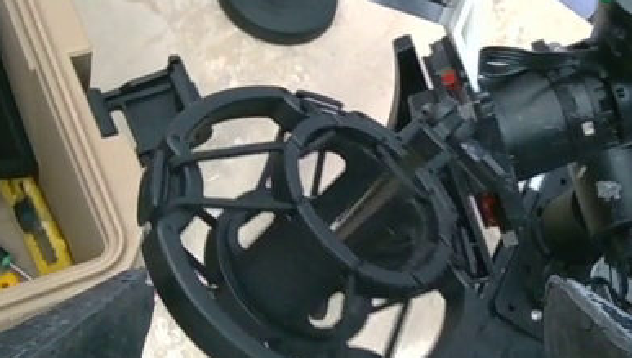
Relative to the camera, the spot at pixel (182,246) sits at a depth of 6 inches.
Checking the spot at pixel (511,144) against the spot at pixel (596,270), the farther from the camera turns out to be the spot at pixel (596,270).
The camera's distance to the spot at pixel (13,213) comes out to 19 inches.
